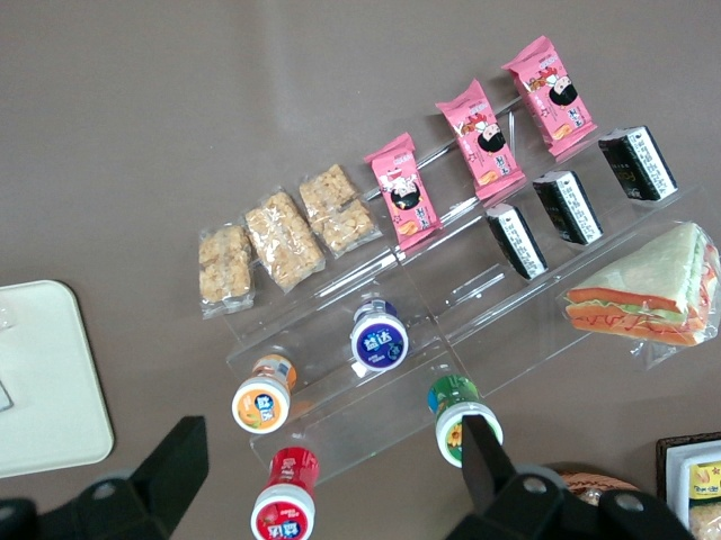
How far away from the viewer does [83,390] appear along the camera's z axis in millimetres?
597

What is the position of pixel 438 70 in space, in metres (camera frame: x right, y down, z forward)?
(0.091, -0.248, 0.534)

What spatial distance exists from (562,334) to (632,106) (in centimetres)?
30.7

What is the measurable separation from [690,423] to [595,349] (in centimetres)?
18.5

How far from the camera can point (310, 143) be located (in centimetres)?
54.8

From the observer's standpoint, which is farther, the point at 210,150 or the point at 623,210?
the point at 210,150

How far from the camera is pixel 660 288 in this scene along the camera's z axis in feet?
1.12

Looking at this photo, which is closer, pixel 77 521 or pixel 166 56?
pixel 77 521

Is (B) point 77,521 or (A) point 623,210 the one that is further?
(A) point 623,210

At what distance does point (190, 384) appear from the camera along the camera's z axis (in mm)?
598

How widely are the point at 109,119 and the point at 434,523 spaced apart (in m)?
0.71

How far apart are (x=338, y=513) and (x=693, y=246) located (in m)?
0.56

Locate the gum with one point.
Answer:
[455, 415]

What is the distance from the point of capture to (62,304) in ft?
1.89

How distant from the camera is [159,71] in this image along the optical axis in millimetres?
532

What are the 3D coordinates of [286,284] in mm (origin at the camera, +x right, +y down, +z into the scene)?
(-96, 16, 531)

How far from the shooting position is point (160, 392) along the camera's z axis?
600mm

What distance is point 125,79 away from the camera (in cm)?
53.3
